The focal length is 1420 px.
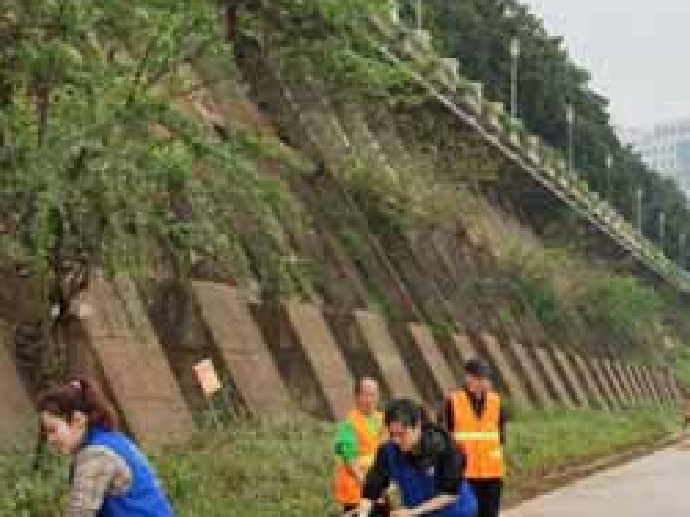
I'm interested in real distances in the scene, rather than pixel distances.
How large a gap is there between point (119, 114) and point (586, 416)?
2928 cm

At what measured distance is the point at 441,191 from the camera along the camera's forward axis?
38.6 meters

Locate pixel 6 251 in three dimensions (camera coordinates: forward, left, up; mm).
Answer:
(11739, 2649, 42)

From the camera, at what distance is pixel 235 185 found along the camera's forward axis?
13460 millimetres

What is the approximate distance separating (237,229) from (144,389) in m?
2.68

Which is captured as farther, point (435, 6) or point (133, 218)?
point (435, 6)

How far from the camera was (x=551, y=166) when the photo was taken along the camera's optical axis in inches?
2263

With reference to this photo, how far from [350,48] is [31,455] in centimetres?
1633

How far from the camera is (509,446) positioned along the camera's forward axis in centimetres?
2644

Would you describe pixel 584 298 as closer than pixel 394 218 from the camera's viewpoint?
No

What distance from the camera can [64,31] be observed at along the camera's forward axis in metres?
12.8

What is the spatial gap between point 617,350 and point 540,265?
1424 cm

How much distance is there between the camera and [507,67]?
69.5 meters

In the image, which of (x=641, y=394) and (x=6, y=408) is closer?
(x=6, y=408)

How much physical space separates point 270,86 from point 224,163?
1648 cm

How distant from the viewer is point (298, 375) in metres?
21.3

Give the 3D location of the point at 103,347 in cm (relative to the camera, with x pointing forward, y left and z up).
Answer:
(1557, 255, -96)

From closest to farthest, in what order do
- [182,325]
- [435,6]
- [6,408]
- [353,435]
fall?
[353,435] < [6,408] < [182,325] < [435,6]

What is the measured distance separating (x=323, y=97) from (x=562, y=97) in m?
45.9

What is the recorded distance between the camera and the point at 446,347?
30046mm

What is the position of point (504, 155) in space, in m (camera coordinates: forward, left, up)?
(49.66, -5.56, 3.61)

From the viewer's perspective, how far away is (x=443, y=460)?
842 cm

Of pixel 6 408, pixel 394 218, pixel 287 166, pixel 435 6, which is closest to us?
pixel 6 408
